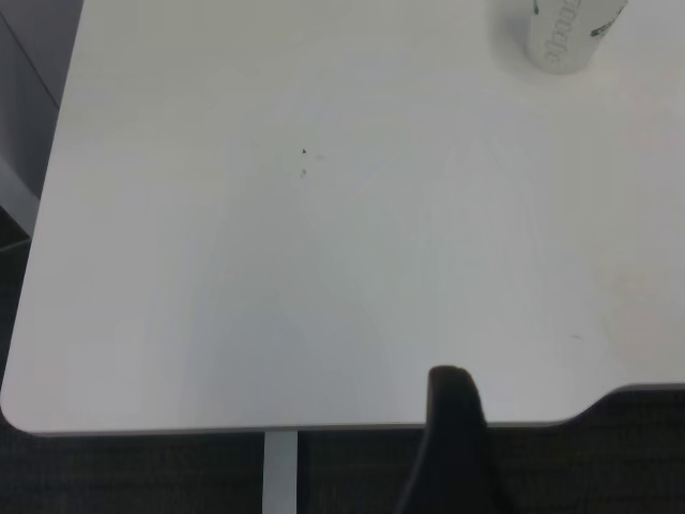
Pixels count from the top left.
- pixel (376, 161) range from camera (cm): 57.6
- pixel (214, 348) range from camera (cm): 50.6
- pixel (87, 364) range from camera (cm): 50.4
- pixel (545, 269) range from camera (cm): 52.9
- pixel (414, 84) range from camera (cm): 61.1
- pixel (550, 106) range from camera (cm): 59.7
